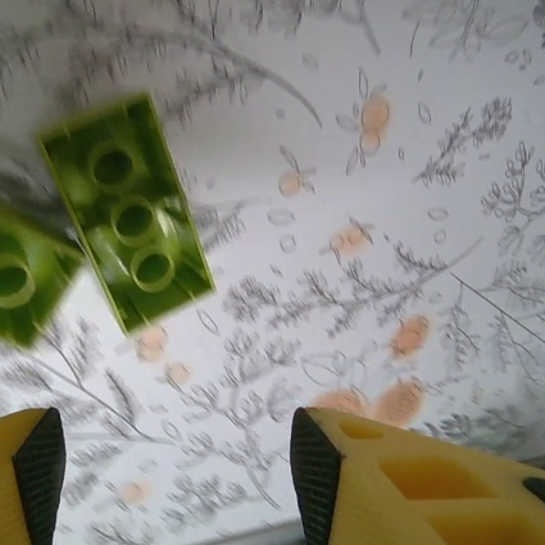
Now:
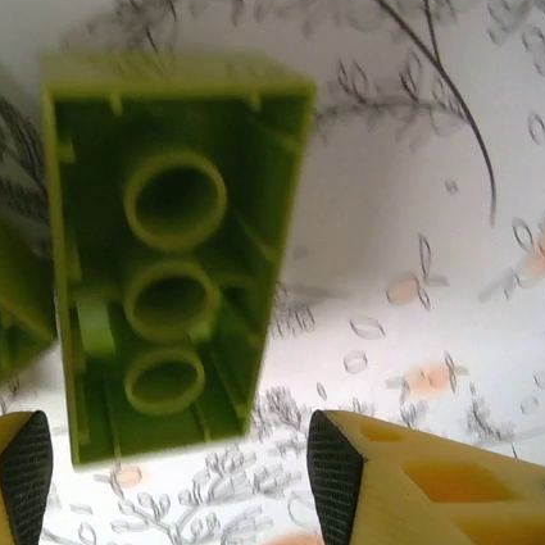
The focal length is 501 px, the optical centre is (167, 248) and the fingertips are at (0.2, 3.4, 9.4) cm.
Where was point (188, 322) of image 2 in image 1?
[149, 230]
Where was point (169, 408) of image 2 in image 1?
[162, 285]
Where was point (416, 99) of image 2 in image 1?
[228, 79]
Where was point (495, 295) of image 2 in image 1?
[355, 167]
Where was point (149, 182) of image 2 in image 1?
[97, 164]
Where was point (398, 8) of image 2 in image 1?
[191, 43]
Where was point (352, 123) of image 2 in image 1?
[200, 103]
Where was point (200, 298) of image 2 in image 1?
[149, 215]
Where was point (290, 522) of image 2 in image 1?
[314, 384]
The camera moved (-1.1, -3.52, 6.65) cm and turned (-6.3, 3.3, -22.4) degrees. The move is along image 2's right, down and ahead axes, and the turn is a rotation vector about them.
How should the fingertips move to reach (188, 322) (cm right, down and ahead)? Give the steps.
In image 1: (149, 230)
Lens distortion: small
With the camera's turn undone = (149, 230) rotated by (6.3, -3.3, 22.4) degrees = (139, 164)
Shift in y = 164 - 322 = -158 px
Pixels from centre = 164 - 248 = -84 px
Depth = (focal length * move down - pixels from centre * move ahead) / shift = (501 * (-3.52) - (-84) * 6.65) / (-158) = (-1763.52 - (-558.6)) / (-158) = -1204.92 / (-158) = 7.6 cm
Right of the camera = (x - centre x) * depth / focal length = (188 - 167) * 7.6 / 501 = 0.3 cm
Down from the camera = (y - centre y) * depth / focal length = (322 - 248) * 7.6 / 501 = 1.1 cm
Offset = (right, down, depth) - fingertips = (0.3, 1.1, 7.6) - (0.2, 3.4, 9.4) = (0.1, -2.3, -1.8) cm
Between the fingers? no
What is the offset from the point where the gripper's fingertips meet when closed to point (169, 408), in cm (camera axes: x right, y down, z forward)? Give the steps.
In image 1: (162, 285)
Lens distortion: small
With the camera's turn undone = (162, 285) rotated by (6.3, -3.3, 22.4) degrees = (131, 221)
Shift in y = 221 - 408 = -187 px
Pixels from centre = 221 - 248 = -27 px
Depth = (focal length * move down - pixels from centre * move ahead) / shift = (501 * (-3.52) - (-27) * 6.65) / (-187) = (-1763.52 - (-179.55)) / (-187) = -1583.97 / (-187) = 8.5 cm
Right of the camera = (x - centre x) * depth / focal length = (169 - 167) * 8.5 / 501 = 0.0 cm
Down from the camera = (y - centre y) * depth / focal length = (408 - 248) * 8.5 / 501 = 2.7 cm
Offset = (right, down, depth) - fingertips = (0.0, 2.7, 8.5) - (0.2, 3.4, 9.4) = (-0.2, -0.7, -0.9) cm
Between the fingers? maybe
